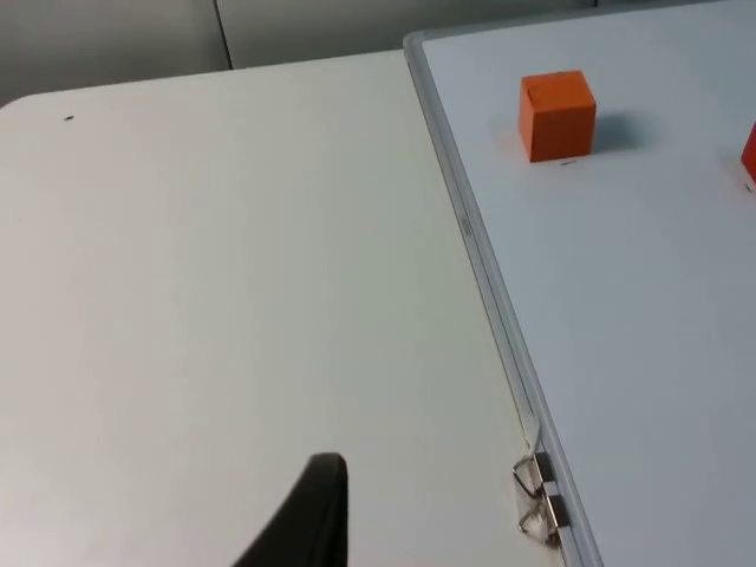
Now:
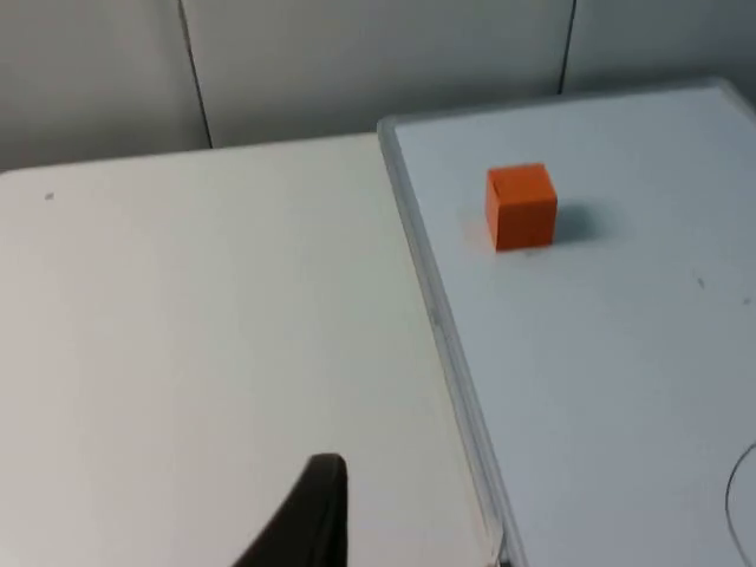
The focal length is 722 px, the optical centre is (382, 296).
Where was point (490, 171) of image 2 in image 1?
[524, 80]
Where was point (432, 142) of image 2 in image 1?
[462, 55]
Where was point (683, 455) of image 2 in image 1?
[729, 361]
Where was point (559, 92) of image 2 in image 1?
[595, 5]
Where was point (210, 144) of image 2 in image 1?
[230, 66]
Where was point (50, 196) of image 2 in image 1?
[69, 116]
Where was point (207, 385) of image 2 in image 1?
[235, 300]
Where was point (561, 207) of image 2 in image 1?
[600, 116]
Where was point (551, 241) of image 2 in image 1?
[589, 151]
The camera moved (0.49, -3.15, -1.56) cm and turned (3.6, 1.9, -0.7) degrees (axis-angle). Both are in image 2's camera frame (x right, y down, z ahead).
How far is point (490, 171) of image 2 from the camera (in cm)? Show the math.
Same point in image 1: (524, 80)
Lens distortion: small
Corrected for the turn = (524, 80) rotated by (-3.6, -1.9, 0.7) degrees = (499, 131)
Shift in y = 131 - 171 = -40 px
Pixels from centre = 131 - 296 = -165 px
Depth = (focal length * move down - pixels from centre * move ahead) / shift = (722 * (-3.15) - (-165) * (-1.56)) / (-40) = (-2274.3 - 257.4) / (-40) = -2531.7 / (-40) = 63.3 cm
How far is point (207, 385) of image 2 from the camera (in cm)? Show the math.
Same point in image 1: (235, 300)
Lens distortion: small
Corrected for the turn = (235, 300) rotated by (-3.6, -1.9, 0.7) degrees = (209, 344)
Shift in y = 344 - 385 = -41 px
Pixels from centre = 344 - 296 = 48 px
Depth = (focal length * move down - pixels from centre * move ahead) / shift = (722 * (-3.15) - 48 * (-1.56)) / (-41) = (-2274.3 - (-74.88)) / (-41) = -2199.42 / (-41) = 53.6 cm
